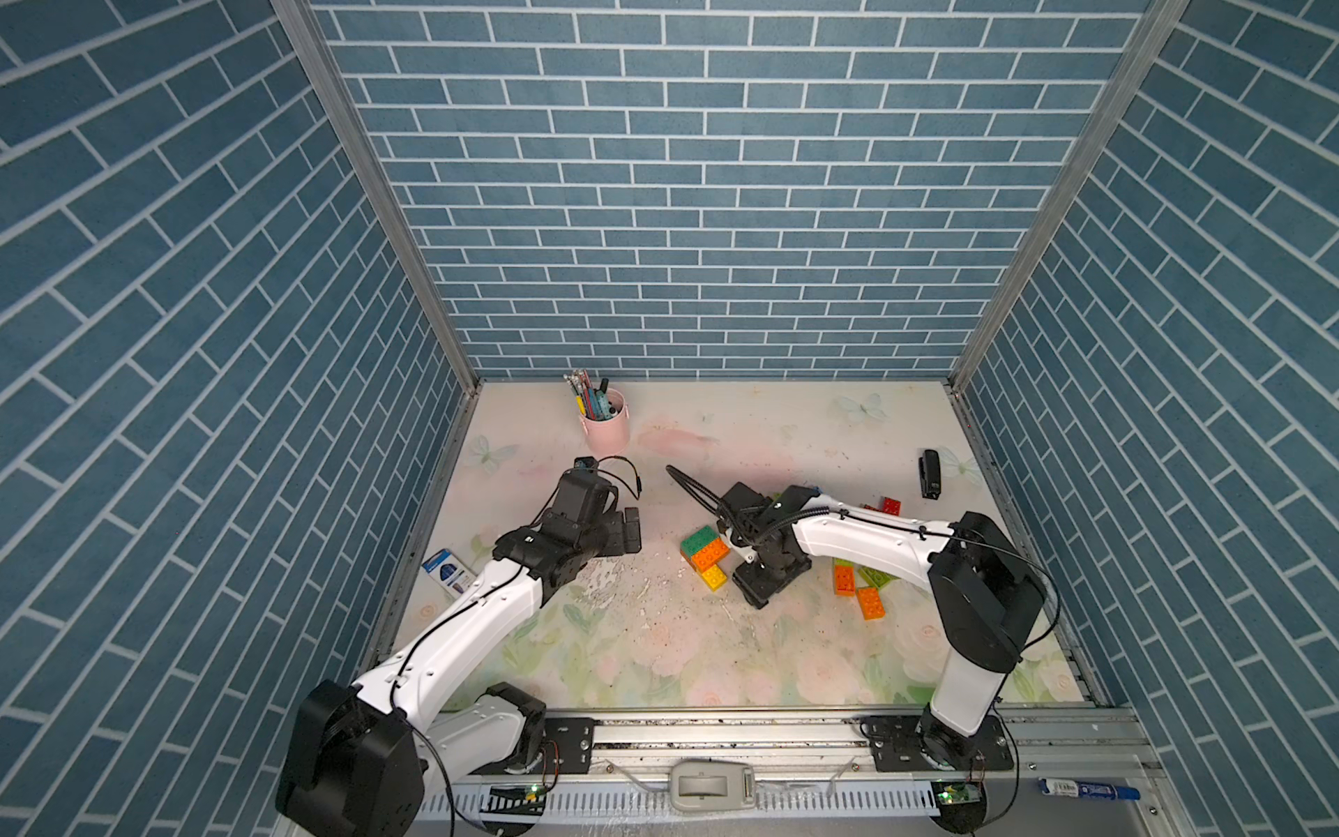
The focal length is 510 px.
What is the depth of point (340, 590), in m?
0.82
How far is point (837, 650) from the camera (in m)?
0.85
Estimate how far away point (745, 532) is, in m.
0.73
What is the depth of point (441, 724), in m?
0.55
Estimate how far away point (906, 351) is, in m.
1.21
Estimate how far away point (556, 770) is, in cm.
72.8
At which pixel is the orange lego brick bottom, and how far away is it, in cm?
(872, 606), 87.3 cm
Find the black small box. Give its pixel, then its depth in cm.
(927, 467), 104.4 cm
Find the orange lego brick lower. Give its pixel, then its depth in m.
(844, 580), 0.908 m
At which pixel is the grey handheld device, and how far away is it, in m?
(696, 787), 0.699 m
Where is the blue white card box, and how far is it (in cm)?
(434, 561), 92.3 cm
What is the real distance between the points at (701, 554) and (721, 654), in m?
0.17
